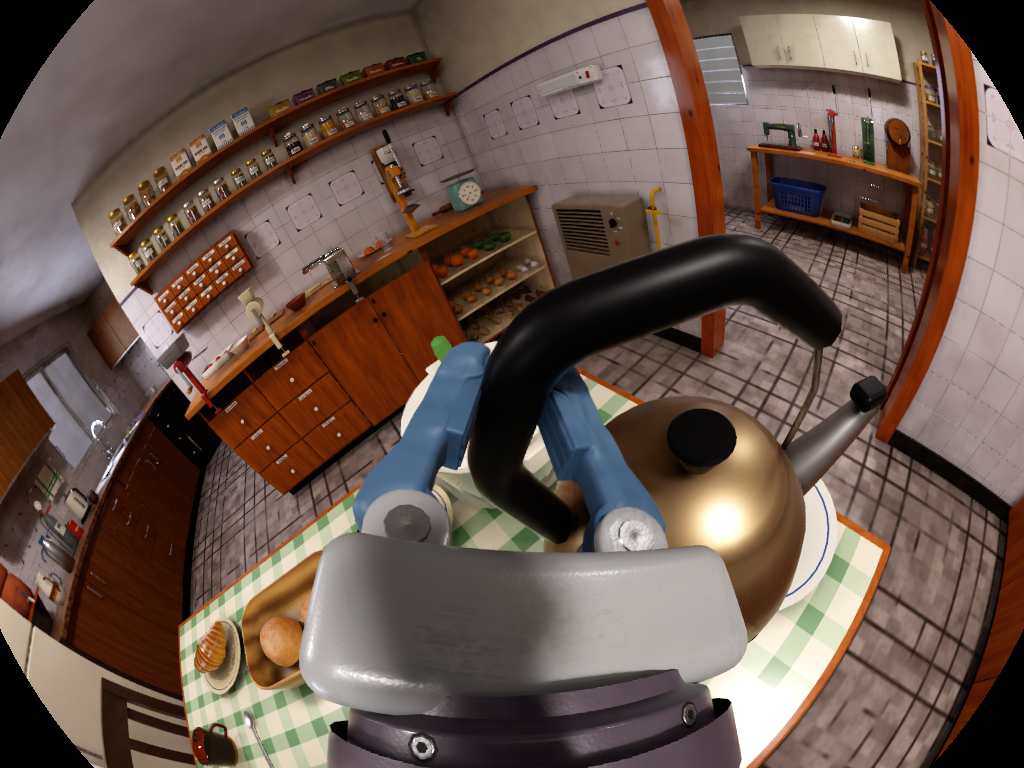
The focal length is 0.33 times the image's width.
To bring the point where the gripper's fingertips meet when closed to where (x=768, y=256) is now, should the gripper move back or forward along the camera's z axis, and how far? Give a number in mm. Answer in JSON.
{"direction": "back", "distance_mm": 54}

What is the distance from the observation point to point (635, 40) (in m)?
0.750

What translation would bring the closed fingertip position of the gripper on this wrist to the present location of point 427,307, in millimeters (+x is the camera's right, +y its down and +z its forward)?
(-464, -418, 1690)

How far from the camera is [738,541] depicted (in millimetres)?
105

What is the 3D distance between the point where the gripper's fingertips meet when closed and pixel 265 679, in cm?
62.2

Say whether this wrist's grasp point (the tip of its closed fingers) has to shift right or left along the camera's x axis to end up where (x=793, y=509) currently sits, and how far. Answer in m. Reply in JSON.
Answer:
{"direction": "right", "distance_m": 0.131}

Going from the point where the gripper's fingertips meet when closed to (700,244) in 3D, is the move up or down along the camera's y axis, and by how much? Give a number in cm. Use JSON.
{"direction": "up", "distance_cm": 3.3}

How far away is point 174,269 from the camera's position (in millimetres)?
1221

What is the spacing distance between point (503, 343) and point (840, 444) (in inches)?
7.91

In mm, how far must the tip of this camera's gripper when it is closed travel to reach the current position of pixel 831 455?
191

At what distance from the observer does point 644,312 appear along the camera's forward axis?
0.077 meters

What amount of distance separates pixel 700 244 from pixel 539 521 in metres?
0.122

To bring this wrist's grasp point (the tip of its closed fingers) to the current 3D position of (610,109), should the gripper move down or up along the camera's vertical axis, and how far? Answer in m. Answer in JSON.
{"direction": "up", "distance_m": 1.165}

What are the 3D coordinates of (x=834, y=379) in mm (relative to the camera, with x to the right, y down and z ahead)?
(1569, -22, 1140)

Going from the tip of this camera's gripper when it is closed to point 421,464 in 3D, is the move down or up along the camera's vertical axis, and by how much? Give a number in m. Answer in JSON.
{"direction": "down", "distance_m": 0.022}

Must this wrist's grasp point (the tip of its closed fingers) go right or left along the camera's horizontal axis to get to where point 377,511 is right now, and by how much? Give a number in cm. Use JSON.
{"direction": "left", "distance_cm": 2.6}

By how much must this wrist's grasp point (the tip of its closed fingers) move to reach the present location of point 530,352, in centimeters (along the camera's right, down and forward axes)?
(0.5, -0.5, -3.8)

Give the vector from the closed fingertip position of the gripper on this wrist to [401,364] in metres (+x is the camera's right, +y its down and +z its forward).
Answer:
(-0.621, -0.107, 1.732)

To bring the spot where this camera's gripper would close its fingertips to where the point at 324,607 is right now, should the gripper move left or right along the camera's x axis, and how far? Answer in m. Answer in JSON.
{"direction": "left", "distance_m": 0.024}

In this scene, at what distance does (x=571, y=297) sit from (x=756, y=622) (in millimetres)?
179
